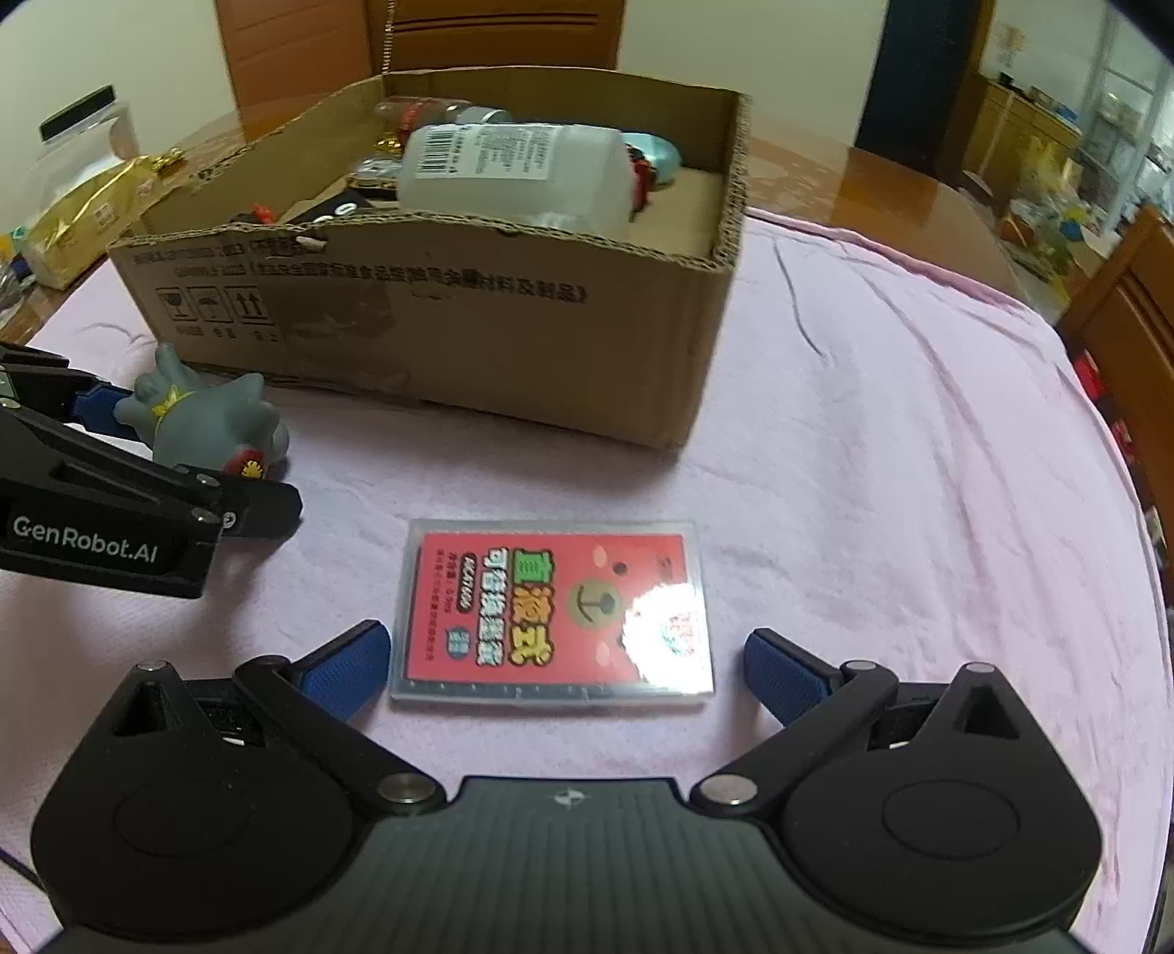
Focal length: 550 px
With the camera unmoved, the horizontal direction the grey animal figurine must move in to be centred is right.
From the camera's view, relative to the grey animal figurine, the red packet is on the right.
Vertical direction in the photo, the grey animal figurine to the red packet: down.
